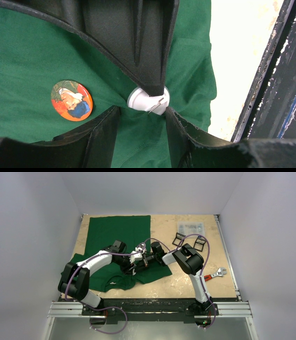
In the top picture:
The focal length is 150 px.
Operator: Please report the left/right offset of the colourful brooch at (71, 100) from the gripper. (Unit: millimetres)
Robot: left: 72
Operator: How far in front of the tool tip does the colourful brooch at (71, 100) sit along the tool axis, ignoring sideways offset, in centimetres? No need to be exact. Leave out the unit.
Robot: 1
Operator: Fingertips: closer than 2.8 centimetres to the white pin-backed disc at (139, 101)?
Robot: Yes.
